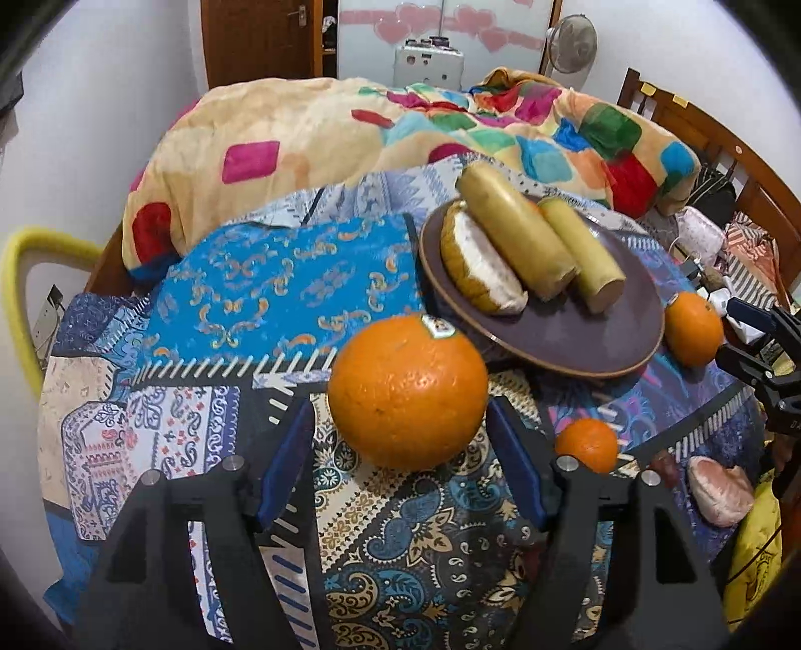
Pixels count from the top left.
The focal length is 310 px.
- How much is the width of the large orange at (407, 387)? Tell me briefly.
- Probably around 61 millimeters.
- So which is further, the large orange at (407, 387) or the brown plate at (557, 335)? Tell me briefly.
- I think the brown plate.
